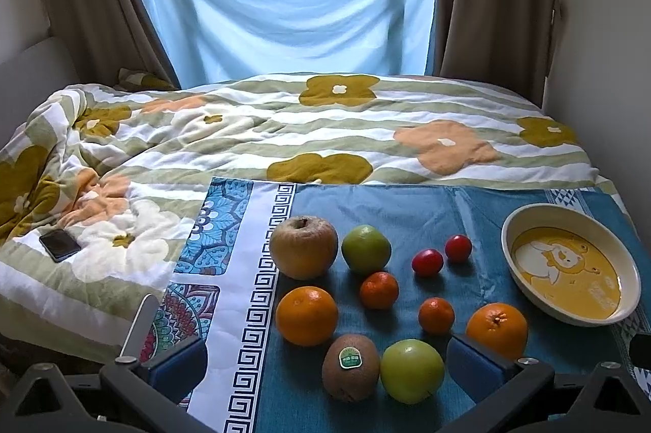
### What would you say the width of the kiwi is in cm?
around 4.8 cm

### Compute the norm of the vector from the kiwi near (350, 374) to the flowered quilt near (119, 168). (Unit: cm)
around 100.2 cm

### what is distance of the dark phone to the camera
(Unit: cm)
around 75.8 cm

